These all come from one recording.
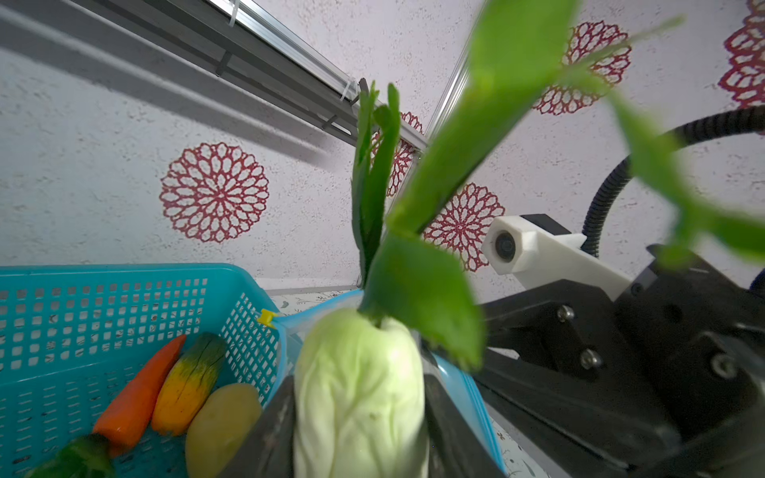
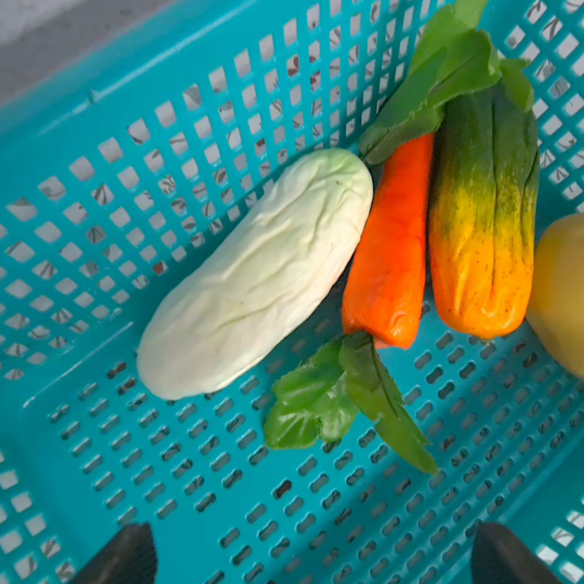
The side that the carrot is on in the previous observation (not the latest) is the left.
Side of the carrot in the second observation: right.
